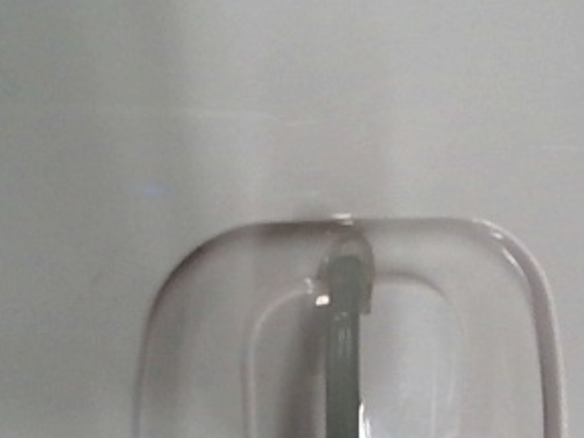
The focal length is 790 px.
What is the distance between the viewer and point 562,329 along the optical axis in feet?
0.661

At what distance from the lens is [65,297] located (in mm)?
186

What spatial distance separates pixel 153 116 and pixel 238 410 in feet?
0.238

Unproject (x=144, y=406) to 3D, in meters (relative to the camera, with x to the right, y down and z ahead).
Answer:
(-0.035, 0.045, 0.190)

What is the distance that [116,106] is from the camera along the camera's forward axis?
0.610ft

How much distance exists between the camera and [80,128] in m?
0.184

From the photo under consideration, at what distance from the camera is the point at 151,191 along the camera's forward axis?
18.9 cm

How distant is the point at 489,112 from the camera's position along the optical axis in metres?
0.197

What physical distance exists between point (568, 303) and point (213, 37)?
0.113 metres

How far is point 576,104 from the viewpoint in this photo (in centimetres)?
19.9

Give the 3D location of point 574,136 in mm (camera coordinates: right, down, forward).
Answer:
(74, -22, 200)

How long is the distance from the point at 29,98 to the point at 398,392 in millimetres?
110

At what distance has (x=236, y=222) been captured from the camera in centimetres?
19.3

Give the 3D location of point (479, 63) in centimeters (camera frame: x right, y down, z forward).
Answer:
(4.7, -3.9, 19.5)

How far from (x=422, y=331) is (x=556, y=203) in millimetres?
49

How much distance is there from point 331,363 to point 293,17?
0.082 m

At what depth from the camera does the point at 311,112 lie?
19.4 cm

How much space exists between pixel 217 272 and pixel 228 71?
1.88 inches
